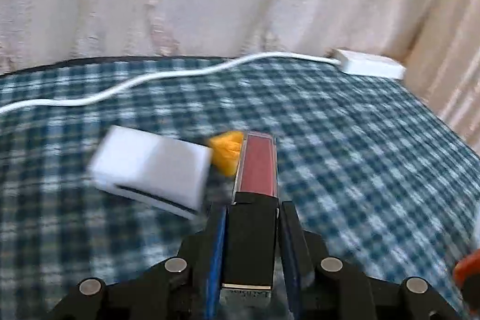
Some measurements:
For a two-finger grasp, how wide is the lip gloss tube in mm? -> 19 mm
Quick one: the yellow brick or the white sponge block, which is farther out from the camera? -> The yellow brick
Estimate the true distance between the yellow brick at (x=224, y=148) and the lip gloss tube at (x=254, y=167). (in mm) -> 109 mm
